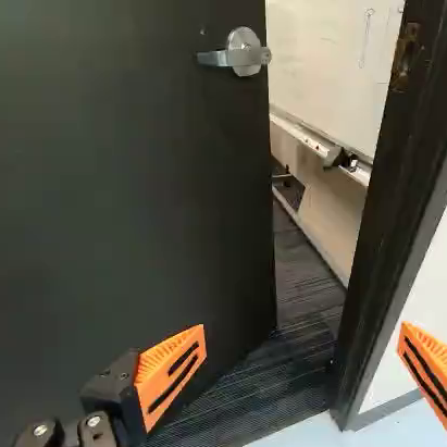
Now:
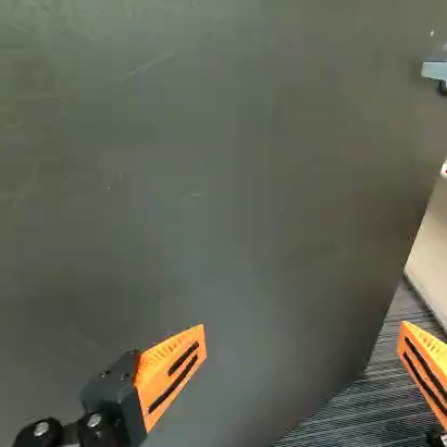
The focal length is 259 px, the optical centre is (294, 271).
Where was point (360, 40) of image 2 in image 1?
[133, 38]
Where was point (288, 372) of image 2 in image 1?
[178, 319]
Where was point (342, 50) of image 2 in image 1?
[118, 45]
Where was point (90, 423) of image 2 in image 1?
on the gripper
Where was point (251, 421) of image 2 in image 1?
hidden
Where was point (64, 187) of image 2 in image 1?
out of view
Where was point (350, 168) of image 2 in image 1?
[166, 132]
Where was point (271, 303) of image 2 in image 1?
[129, 247]
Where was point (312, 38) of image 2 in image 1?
[88, 38]
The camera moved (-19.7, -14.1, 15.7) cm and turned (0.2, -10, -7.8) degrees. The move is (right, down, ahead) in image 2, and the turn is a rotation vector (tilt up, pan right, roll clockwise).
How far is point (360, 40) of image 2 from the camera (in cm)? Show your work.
In image 1: (133, 38)
Lens distortion: small
Corrected for the turn = (133, 38) rotated by (-0.2, 10, 7.8) degrees = (220, 42)
Disparity in x = 220 − 360 = -140 px
Pixels from centre = 220 − 294 = -74 px
Depth = (focal length × move right − pixels from centre × move ahead) ÷ disparity = (259 × (-19.7) − (-74) × 15.7) ÷ (-140) = (-5102.3 − (-1161.8)) ÷ (-140) = -3940.5 ÷ (-140) = 28.1 cm
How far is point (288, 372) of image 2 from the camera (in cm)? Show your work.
In image 1: (178, 319)
Lens distortion: small
Corrected for the turn = (178, 319) rotated by (-0.2, 10, 7.8) degrees = (224, 305)
Disparity in y = 305 − 372 = -67 px
Pixels from centre = 305 − 271 = 34 px
Depth = (focal length × move down − pixels from centre × move ahead) ÷ disparity = (259 × (-14.1) − 34 × 15.7) ÷ (-67) = (-3651.9 − 533.8) ÷ (-67) = -4185.7 ÷ (-67) = 62.5 cm
